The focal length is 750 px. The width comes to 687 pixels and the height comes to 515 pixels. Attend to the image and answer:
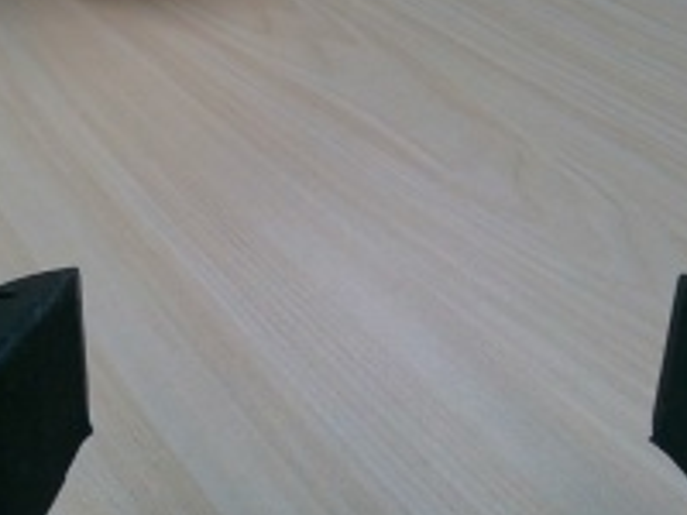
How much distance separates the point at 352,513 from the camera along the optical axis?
0.519 feet

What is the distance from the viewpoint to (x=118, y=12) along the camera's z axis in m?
0.318

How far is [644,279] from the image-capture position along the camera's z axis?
208 millimetres

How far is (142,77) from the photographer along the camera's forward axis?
28.0 cm

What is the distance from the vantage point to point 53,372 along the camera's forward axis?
3.42 inches

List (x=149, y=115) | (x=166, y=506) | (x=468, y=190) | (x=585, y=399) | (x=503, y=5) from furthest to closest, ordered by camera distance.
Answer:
(x=503, y=5)
(x=149, y=115)
(x=468, y=190)
(x=585, y=399)
(x=166, y=506)

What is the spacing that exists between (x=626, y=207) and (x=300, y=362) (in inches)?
4.42

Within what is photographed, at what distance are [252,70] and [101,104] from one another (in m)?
0.058

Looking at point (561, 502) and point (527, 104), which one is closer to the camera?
point (561, 502)

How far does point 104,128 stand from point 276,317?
108 millimetres

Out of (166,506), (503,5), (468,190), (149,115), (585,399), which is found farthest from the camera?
(503,5)

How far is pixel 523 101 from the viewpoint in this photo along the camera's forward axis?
0.885 feet

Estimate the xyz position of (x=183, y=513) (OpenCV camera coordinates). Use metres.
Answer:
(-0.034, 0.055, 0.157)

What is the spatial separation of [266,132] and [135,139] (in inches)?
1.76

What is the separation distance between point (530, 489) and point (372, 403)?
3.9 centimetres

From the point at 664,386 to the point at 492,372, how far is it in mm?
81

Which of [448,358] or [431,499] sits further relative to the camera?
[448,358]

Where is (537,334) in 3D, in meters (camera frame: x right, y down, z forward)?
(0.049, 0.020, 0.193)

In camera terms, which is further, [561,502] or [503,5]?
[503,5]

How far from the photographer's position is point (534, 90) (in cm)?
27.5

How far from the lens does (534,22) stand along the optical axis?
311mm

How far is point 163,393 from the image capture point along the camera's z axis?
179 millimetres

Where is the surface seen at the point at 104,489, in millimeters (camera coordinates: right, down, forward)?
(-52, 51, 160)
